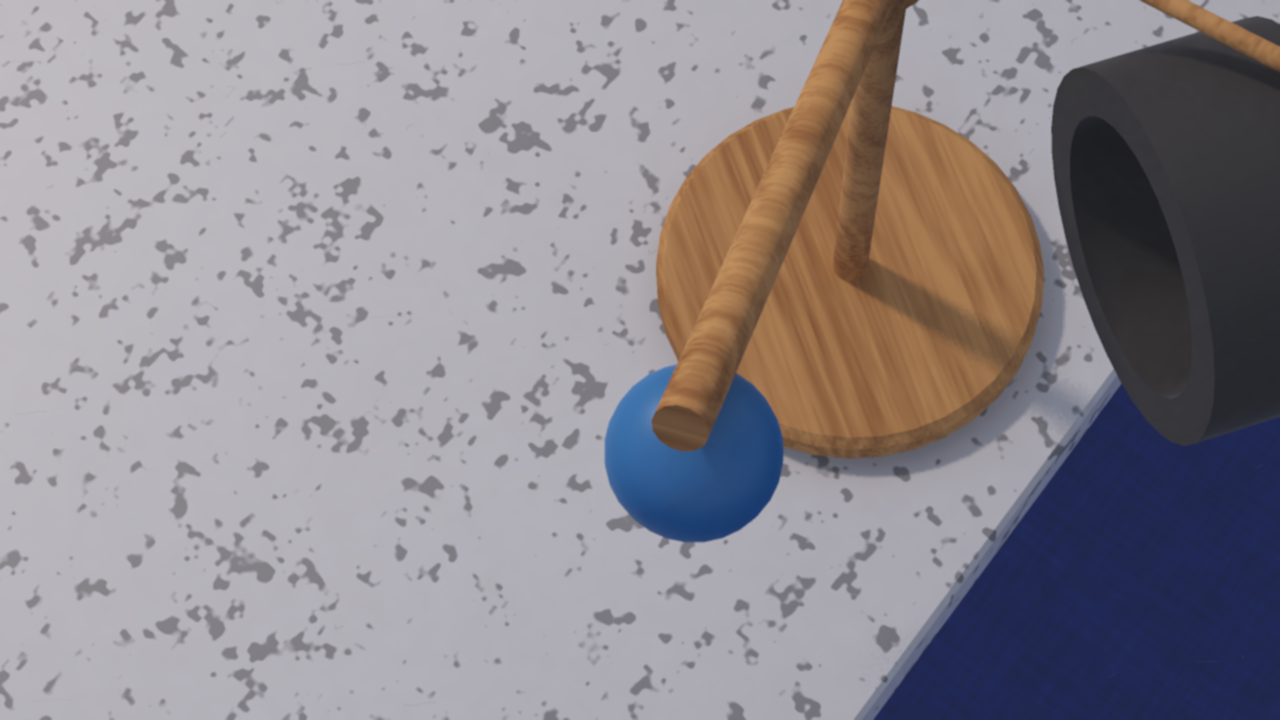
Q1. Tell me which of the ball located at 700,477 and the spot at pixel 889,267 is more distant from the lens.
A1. the spot at pixel 889,267

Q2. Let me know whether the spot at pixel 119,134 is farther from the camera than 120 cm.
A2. no

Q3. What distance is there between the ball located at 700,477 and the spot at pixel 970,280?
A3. 33.4 cm

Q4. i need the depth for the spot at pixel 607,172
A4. 89.4 cm

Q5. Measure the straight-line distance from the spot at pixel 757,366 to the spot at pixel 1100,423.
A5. 71.4 cm

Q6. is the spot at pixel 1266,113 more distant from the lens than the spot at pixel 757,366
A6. no

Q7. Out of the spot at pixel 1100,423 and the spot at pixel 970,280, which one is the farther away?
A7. the spot at pixel 1100,423

